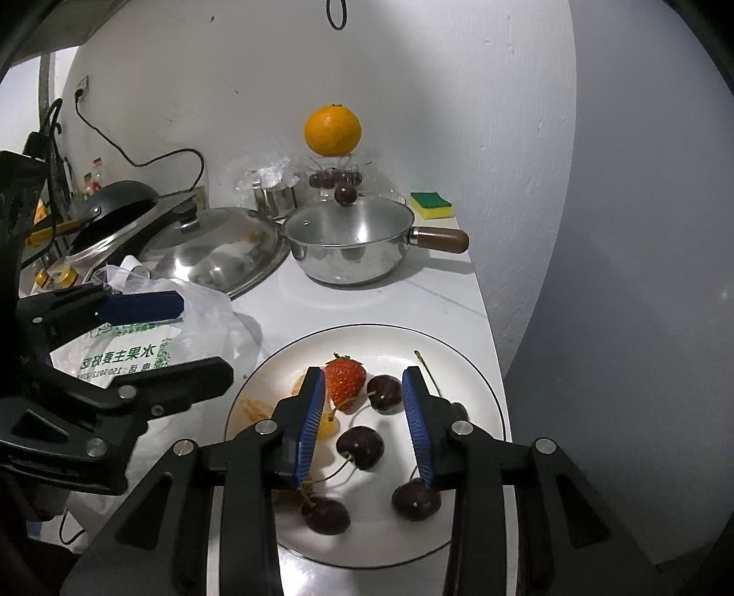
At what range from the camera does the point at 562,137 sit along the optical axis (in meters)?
0.42

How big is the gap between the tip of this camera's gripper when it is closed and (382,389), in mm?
68

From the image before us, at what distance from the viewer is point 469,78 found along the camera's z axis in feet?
1.31

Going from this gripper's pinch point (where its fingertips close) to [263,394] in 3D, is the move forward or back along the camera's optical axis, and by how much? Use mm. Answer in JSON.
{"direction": "forward", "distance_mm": 69}

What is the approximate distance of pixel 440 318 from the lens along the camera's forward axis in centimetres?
29.1

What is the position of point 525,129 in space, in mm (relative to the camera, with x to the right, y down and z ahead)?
(335, -353, 434)

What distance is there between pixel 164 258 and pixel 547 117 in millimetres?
750

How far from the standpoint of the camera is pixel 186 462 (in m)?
0.06

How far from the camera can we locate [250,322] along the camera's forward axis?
30.1 centimetres

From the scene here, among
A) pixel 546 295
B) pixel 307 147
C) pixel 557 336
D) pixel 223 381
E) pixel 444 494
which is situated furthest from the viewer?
pixel 307 147

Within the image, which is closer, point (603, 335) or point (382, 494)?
point (382, 494)

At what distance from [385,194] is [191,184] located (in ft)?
1.75

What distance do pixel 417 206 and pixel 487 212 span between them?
182 millimetres

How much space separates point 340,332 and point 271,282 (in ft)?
0.57

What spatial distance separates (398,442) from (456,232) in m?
0.24

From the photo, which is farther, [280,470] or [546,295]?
[546,295]

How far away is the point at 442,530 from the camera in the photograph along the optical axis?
11.9cm

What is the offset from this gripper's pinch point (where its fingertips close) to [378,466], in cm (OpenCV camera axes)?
(0.9, 7.5, 3.7)

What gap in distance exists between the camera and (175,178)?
61.2 cm

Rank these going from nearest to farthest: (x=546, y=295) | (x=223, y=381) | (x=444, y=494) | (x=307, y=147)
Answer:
(x=223, y=381) < (x=444, y=494) < (x=546, y=295) < (x=307, y=147)

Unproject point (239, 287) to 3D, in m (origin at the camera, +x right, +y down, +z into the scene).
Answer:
(-0.165, -0.017, 0.352)

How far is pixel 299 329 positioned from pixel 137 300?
0.574 feet

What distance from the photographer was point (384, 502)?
0.473 ft

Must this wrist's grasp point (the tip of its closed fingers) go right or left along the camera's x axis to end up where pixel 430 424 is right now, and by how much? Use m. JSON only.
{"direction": "right", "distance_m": 0.020}

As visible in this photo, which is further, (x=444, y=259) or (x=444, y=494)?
(x=444, y=259)

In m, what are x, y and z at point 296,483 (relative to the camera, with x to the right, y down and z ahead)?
(-0.018, 0.050, 0.063)

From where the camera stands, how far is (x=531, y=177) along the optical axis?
0.49 m
